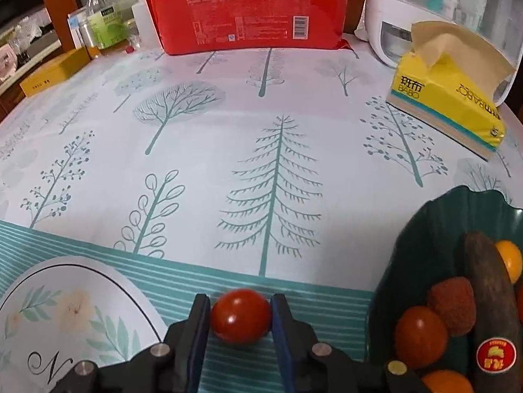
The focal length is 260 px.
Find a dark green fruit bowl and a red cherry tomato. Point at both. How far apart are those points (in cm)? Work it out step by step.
Dark green fruit bowl: pixel (443, 215), depth ≈ 11.6 cm
Red cherry tomato: pixel (241, 316), depth ≈ 10.6 cm
Offset in the image plane ≈ 13.0 cm
Depth offset = 11.6 - 10.6 = 1.0 cm
Total distance = sqrt(offset in the image plane^2 + depth offset^2) = sqrt(13.0^2 + 1.0^2) = 13.0 cm
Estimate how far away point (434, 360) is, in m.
0.079
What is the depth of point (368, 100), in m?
0.214
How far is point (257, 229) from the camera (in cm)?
15.1
